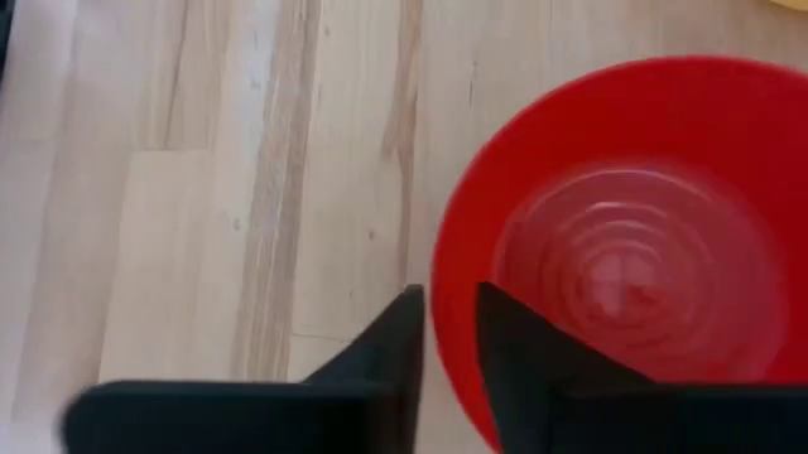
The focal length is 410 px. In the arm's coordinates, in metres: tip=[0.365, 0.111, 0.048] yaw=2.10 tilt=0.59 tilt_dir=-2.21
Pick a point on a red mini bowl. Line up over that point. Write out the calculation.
Red mini bowl: at (700, 114)
Where the gripper would land: (465, 300)
Gap right in the image ≈ 0.070 m
Gap up in the image ≈ 0.050 m
Image right, in the arm's axes = (cos(yaw), sin(yaw)) = (cos(2.10), sin(2.10)) = (-0.505, 0.863)
Image up, in the arm's axes = (-sin(yaw), cos(yaw)) = (-0.863, -0.505)
Move = gap right * image right + gap up * image up = 0.070 * (-0.505, 0.863) + 0.050 * (-0.863, -0.505) = (-0.079, 0.035) m
Target = tip + move = (0.365, 0.111) + (-0.079, 0.035) = (0.286, 0.146) m
Length of the move = sqrt((-0.079)^2 + 0.035^2) = 0.086 m
Lined up before the move (within 0.02 m)? 0.086 >= 0.02, so no
